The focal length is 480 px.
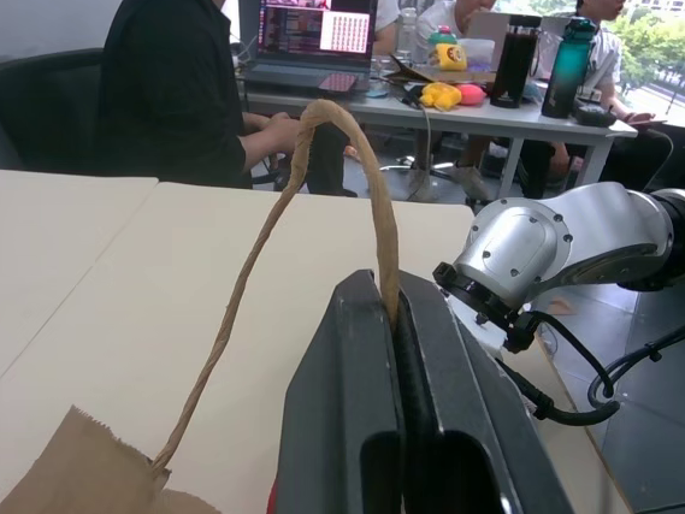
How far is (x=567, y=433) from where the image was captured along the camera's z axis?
0.327m

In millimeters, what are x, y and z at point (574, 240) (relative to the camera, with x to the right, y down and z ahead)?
(137, -10, 284)

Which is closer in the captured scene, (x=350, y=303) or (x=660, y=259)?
(x=350, y=303)

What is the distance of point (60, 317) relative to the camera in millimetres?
387

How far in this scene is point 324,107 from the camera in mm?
89

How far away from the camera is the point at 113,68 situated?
0.800 meters

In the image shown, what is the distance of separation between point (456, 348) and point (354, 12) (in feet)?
4.466

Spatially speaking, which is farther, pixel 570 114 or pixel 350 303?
pixel 570 114

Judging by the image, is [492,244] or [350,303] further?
[492,244]

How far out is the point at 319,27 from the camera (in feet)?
4.203

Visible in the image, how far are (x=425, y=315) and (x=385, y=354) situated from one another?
0.42 inches

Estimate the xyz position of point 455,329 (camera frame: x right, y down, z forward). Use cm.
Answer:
(1.7, 1.1, 7.2)

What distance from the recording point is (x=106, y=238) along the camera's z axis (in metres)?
0.496

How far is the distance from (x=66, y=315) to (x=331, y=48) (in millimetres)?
1134

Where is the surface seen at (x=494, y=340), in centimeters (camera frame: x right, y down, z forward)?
(8.8, 4.8, 28.0)

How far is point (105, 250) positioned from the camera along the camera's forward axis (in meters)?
0.476

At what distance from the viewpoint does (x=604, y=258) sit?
0.280 metres

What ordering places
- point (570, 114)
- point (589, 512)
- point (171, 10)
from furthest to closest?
point (570, 114) > point (171, 10) > point (589, 512)

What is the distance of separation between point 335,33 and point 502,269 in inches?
46.89

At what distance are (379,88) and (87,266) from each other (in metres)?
0.986

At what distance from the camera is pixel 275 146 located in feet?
3.300

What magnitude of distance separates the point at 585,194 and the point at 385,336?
0.273 meters

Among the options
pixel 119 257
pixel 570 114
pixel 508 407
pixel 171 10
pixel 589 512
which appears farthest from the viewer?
pixel 570 114
